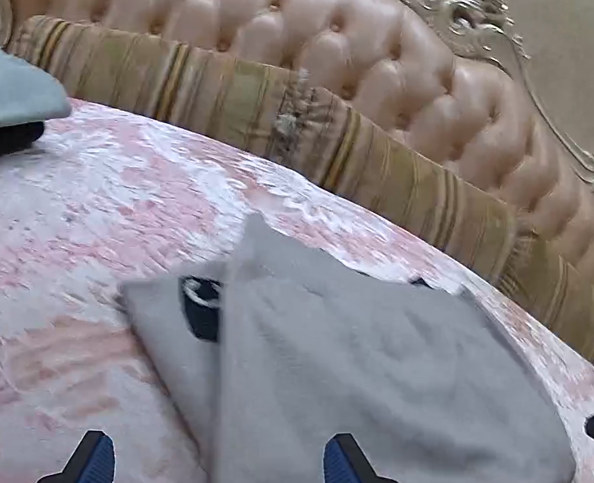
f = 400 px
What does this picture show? A folded grey garment lies on a pink and white patterned bedspread, with striped bolsters and a tufted headboard behind it and two gripper fingertips in the foreground.
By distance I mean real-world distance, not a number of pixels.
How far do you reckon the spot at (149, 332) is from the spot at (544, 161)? ~1066mm
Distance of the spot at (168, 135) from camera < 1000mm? yes
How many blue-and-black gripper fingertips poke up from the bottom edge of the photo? There are two gripper fingertips at the bottom edge.
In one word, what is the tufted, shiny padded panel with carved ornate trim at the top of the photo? Headboard
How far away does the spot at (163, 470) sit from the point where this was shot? ~144mm
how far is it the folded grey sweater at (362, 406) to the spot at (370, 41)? ~797mm
